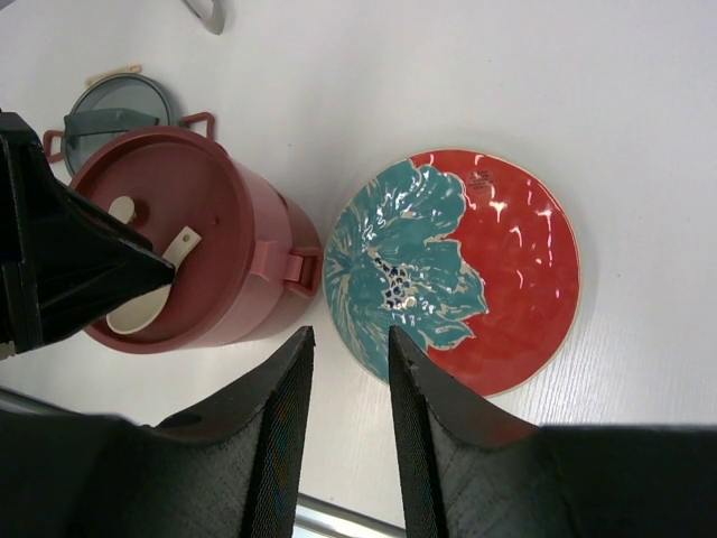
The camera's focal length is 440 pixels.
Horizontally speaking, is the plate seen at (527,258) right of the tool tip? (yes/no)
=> yes
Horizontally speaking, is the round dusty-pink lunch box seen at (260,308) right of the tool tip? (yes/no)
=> no
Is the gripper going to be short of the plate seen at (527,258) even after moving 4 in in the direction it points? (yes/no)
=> yes
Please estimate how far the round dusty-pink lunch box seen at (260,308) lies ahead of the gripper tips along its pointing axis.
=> Close to 0.094 m.
